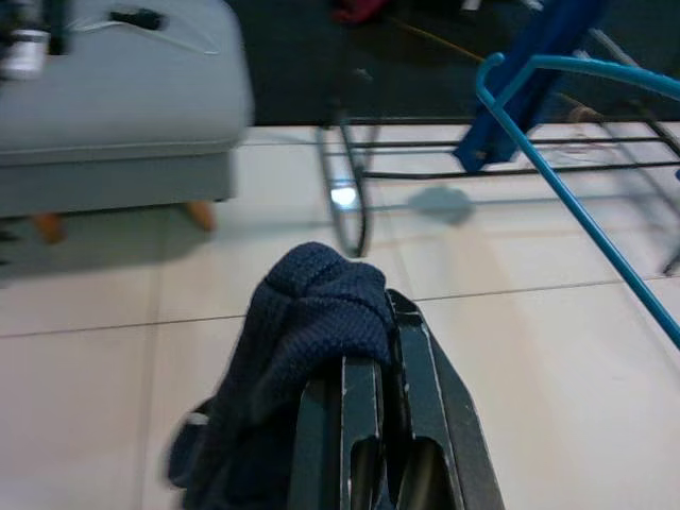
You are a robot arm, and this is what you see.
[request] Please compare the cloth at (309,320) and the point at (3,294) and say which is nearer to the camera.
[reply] The cloth at (309,320) is the nearer one.
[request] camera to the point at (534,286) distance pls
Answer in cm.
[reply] 107.4cm.
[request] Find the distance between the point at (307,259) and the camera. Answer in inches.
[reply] About 4.1in.
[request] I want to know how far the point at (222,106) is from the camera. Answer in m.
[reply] Looks like 0.786m.
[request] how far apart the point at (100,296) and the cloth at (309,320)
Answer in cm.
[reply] Best guess: 95.9cm.
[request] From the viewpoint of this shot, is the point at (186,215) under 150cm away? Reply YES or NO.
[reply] YES
